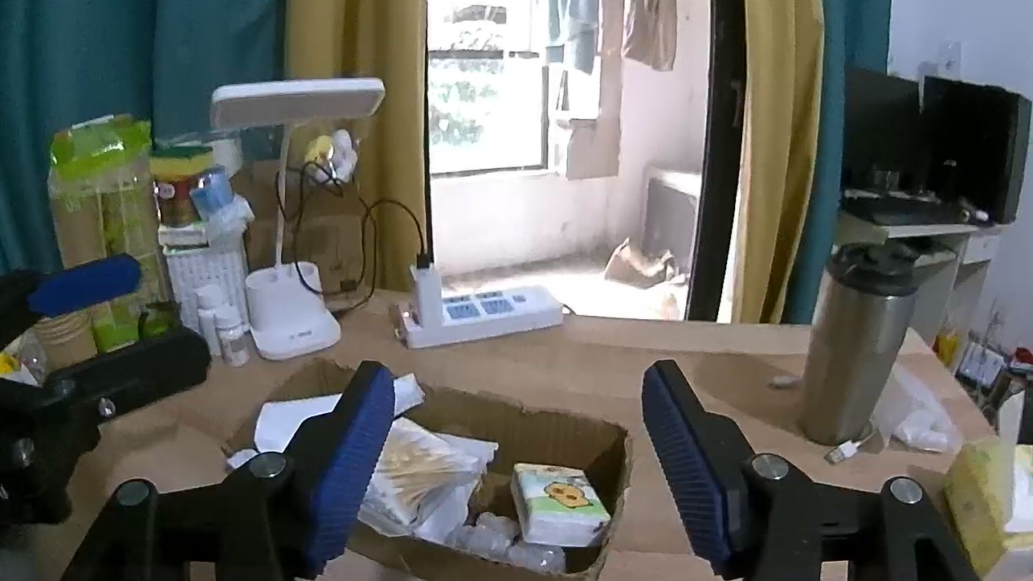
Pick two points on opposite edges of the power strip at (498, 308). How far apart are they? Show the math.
Physical size ~ 17.7 cm
Edges: (411, 308), (562, 308)
Apparent size = 562 - 411 = 151 px
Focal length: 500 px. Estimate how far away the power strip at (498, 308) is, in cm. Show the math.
Depth = focal length * physical size / apparent size = 500 * 17.7 / 151 = 58.6 cm
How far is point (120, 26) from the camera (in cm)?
51.4
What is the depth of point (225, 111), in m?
0.327
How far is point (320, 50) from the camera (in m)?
0.632
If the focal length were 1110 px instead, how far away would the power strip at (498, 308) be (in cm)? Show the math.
Depth = focal length * physical size / apparent size = 1110 * 17.7 / 151 = 130.1 cm
